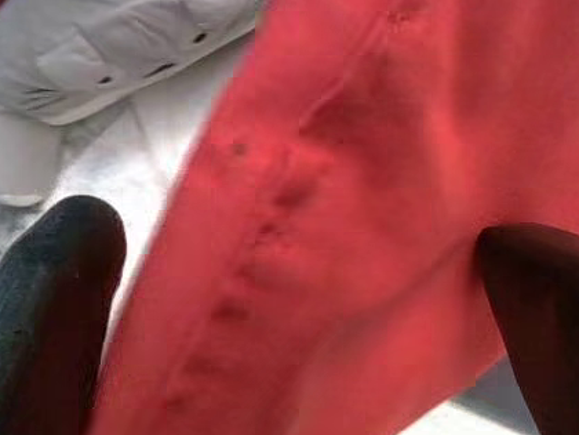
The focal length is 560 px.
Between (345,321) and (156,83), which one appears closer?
(345,321)

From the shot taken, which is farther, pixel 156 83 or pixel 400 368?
pixel 156 83

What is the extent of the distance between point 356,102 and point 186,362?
4.0 cm

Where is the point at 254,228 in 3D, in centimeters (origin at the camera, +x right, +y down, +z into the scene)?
(-0.4, 0.1, 7.0)

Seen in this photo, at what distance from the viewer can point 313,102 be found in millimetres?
68

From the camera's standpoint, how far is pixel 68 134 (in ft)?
2.40

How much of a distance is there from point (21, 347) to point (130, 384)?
19 mm

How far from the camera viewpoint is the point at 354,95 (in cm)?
7.0

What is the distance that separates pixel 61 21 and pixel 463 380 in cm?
53.6

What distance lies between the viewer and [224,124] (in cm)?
6.9

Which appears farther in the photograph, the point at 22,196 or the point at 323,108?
the point at 22,196

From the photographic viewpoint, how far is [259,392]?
3.05 inches

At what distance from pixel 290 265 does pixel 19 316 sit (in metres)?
0.03

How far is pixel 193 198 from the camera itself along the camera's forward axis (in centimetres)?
7.1

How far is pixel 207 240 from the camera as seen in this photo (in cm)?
7.0

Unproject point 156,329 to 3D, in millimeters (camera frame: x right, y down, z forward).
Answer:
(-17, 15, 73)

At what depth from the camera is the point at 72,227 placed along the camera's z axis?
0.245 feet
